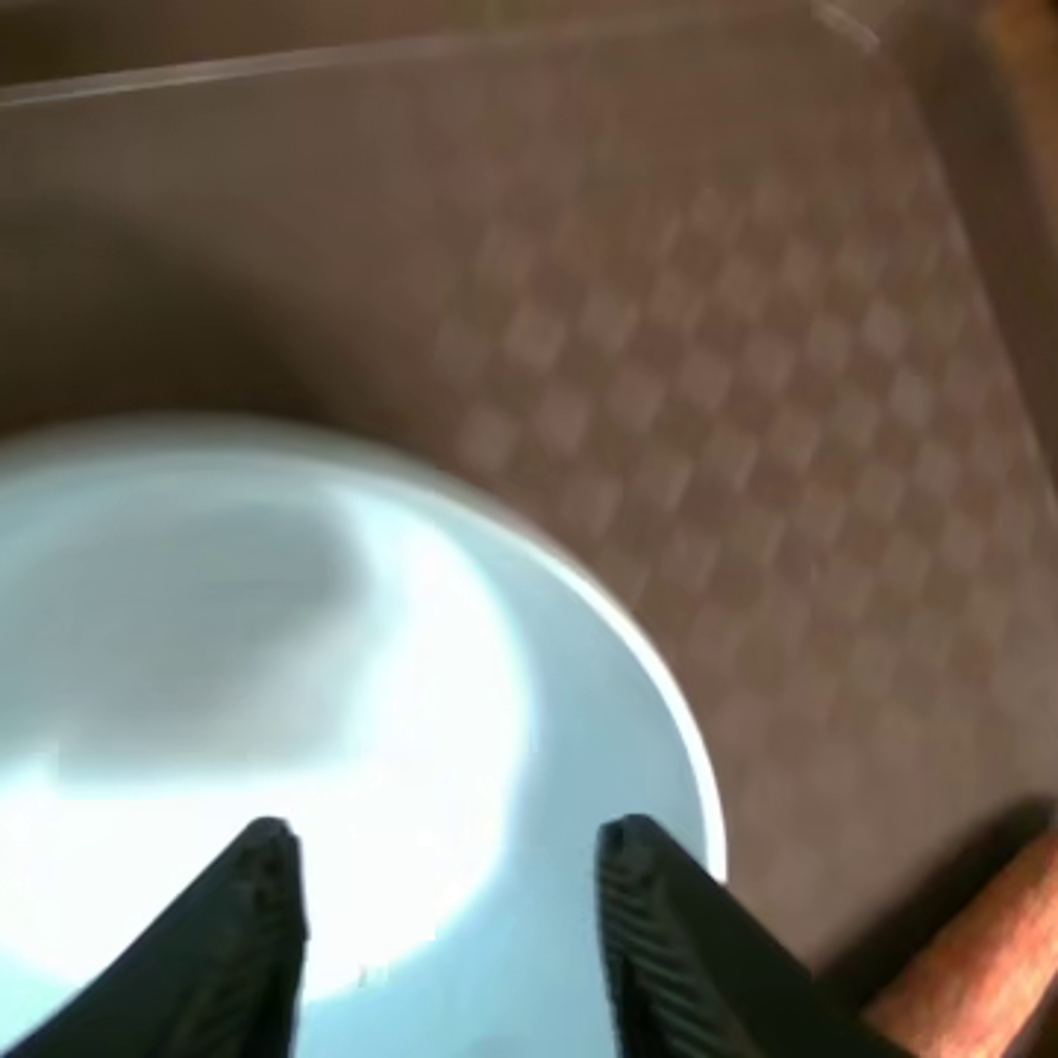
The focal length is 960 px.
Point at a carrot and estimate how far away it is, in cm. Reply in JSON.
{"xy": [953, 1009], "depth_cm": 18.3}
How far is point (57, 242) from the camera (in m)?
0.172
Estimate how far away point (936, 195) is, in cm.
23.5
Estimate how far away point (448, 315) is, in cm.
19.3
